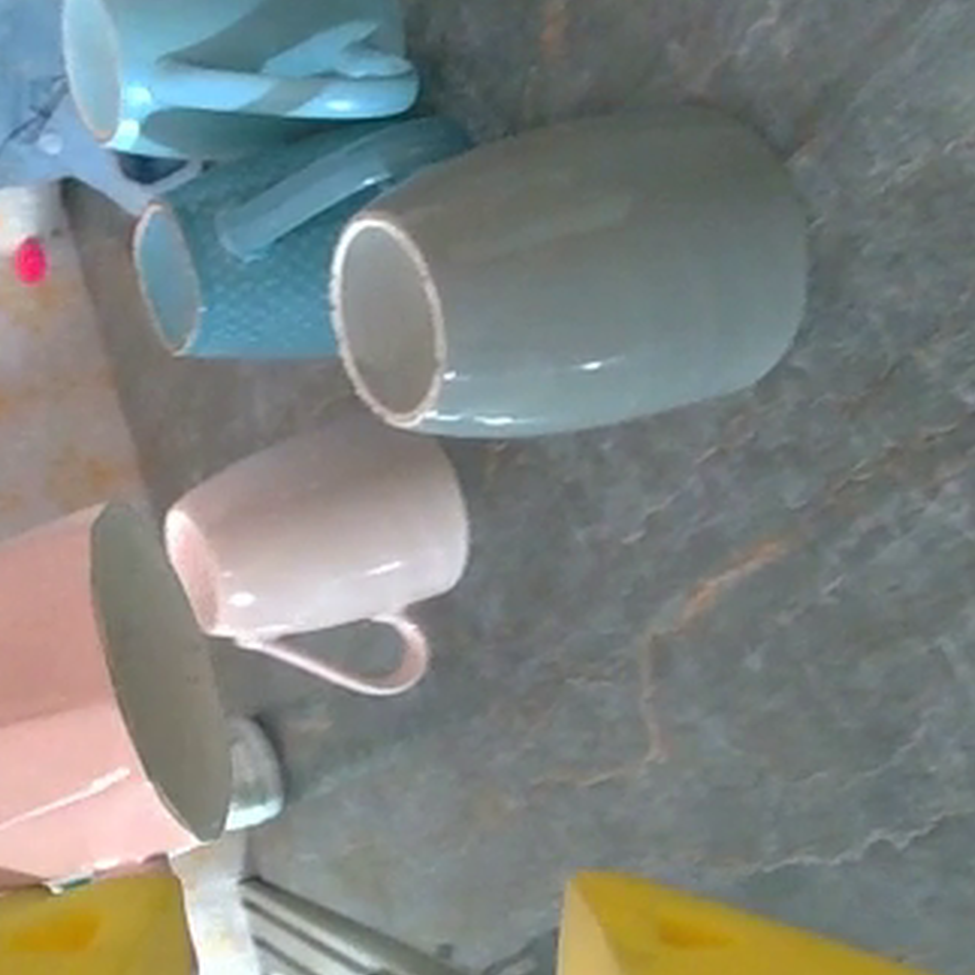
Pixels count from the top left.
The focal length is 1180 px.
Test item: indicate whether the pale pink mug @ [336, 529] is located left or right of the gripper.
left

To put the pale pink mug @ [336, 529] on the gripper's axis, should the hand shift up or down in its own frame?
down

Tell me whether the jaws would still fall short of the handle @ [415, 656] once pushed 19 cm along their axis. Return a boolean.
true

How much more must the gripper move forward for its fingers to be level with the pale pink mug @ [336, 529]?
32.7 cm

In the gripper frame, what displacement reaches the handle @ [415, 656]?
right by 1.8 cm, down by 21.3 cm and forward by 35.0 cm

